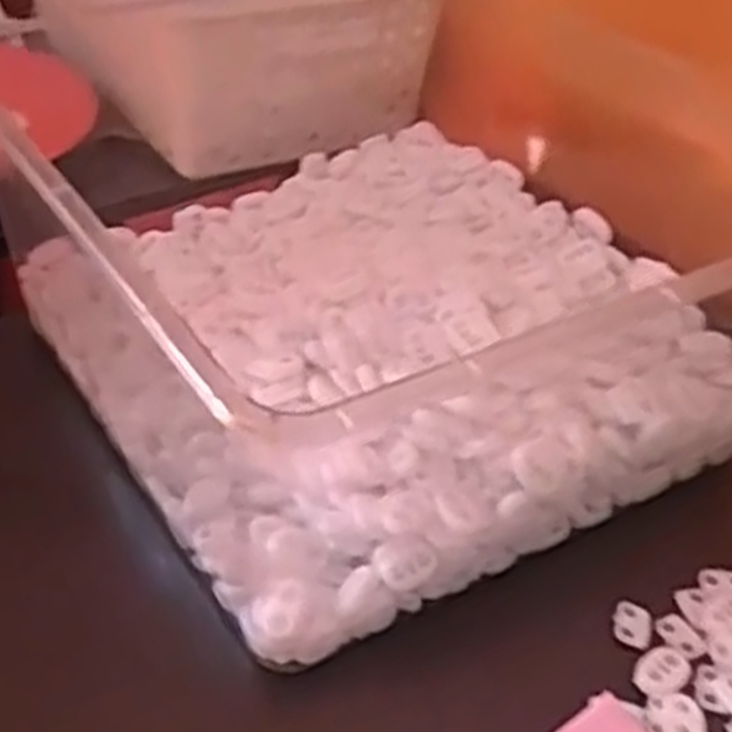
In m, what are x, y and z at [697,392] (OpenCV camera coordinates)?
(0.138, 0.011, 0.461)

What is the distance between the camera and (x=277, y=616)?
0.370 metres

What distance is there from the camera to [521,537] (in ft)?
1.380

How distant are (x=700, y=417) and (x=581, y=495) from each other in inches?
2.43

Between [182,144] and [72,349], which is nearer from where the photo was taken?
[72,349]

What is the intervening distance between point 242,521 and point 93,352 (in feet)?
0.390

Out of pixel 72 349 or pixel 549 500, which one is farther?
pixel 72 349

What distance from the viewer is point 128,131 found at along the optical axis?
64.5 centimetres

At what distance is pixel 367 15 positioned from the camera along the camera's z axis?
2.126 ft

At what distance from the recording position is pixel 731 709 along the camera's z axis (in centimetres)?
39.1

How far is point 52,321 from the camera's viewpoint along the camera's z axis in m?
0.485

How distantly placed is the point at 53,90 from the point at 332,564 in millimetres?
479

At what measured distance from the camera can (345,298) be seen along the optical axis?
461mm

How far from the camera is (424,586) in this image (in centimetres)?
39.0

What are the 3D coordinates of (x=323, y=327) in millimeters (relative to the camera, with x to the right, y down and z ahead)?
(-18, -16, 452)

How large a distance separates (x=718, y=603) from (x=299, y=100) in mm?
392

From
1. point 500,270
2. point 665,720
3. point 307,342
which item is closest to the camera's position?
point 665,720

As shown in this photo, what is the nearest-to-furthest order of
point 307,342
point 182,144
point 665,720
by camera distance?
point 665,720 → point 307,342 → point 182,144

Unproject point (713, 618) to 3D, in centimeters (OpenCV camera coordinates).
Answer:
(13.1, 9.5, 41.9)

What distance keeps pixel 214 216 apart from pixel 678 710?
32.1cm

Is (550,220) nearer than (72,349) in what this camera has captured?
No

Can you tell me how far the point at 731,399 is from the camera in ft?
1.538

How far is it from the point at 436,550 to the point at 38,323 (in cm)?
22.5
